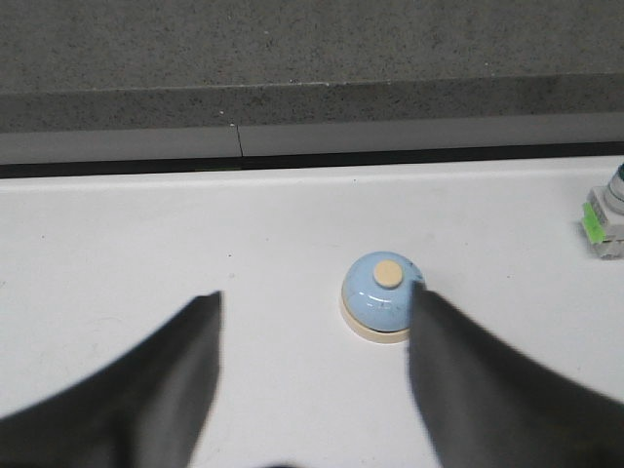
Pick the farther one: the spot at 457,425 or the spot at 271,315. The spot at 271,315.
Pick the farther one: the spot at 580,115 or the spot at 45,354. The spot at 580,115.
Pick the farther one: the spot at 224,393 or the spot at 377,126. The spot at 377,126.
